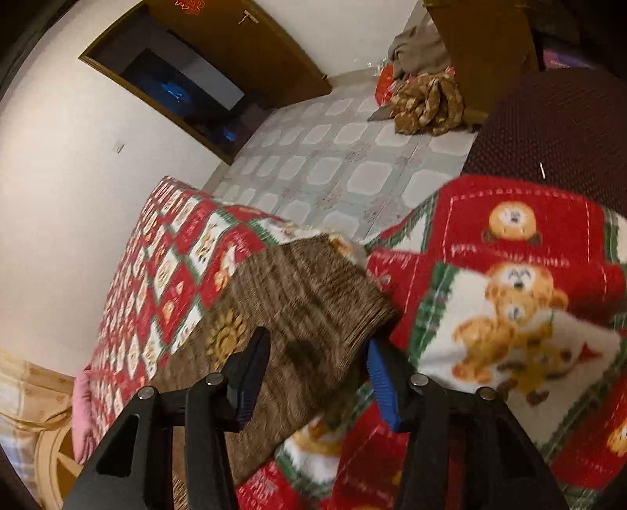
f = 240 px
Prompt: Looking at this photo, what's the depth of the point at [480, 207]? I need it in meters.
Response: 0.099 m

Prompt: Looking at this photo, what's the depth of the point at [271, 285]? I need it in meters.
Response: 0.184 m

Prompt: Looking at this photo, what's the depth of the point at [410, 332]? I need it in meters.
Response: 0.109 m

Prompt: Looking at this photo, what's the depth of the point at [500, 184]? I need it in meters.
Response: 0.094 m

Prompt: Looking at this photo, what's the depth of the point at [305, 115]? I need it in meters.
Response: 1.669 m

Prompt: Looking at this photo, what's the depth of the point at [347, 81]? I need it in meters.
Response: 1.445 m

